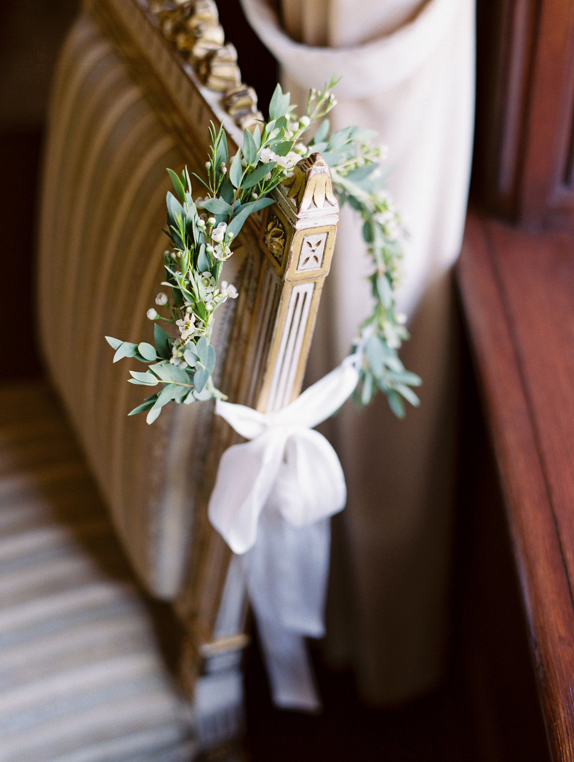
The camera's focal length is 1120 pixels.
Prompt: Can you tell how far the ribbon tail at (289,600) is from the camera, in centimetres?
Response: About 123.8cm.

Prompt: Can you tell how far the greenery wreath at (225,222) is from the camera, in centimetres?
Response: About 92.6cm.

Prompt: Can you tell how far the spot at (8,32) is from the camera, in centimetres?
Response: About 166.7cm.

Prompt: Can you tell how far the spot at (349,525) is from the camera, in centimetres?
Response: About 149.6cm.

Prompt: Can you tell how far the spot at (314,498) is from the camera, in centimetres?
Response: About 106.7cm.

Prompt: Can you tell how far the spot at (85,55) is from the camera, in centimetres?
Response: About 128.6cm.

